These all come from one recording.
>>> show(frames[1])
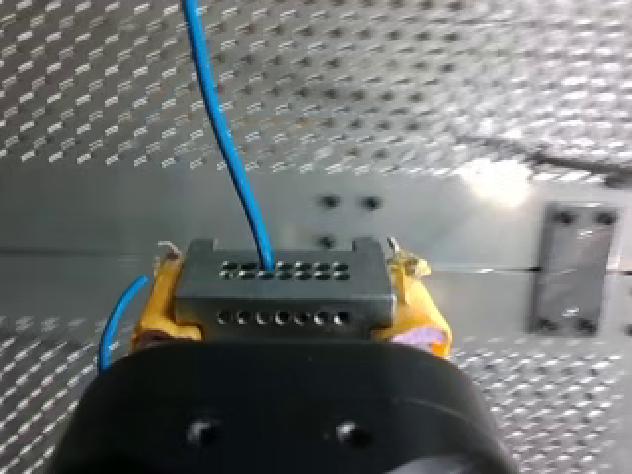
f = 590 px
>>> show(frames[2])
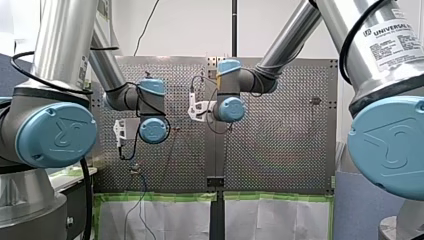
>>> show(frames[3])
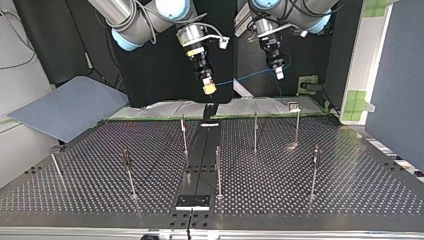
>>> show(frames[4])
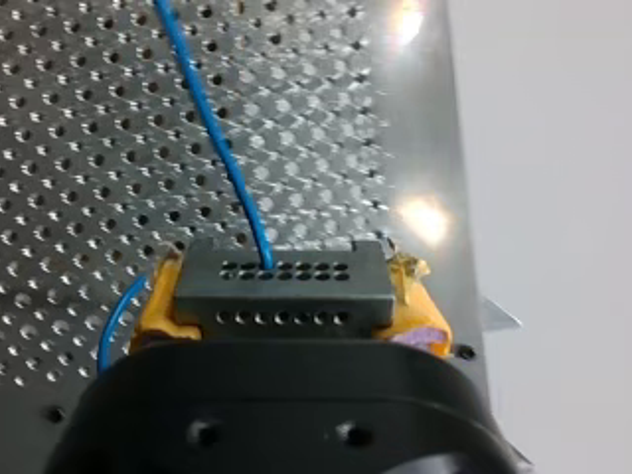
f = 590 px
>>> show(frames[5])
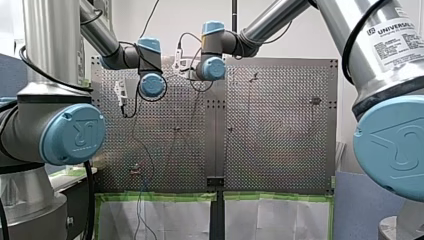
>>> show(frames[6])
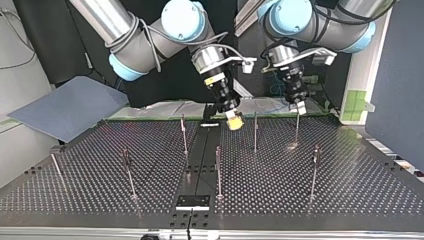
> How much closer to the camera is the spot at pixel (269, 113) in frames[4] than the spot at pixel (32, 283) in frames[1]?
65mm
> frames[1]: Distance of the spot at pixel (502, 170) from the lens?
454mm
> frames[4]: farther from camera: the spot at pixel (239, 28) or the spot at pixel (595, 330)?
the spot at pixel (595, 330)
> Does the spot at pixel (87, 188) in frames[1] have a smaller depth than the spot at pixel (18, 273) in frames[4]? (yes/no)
no
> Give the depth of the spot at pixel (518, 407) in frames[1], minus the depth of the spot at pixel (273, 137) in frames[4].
96mm
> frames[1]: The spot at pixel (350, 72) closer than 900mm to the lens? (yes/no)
yes
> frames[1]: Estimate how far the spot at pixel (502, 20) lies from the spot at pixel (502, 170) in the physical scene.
106mm
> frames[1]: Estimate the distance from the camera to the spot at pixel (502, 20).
434mm
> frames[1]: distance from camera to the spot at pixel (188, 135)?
443mm
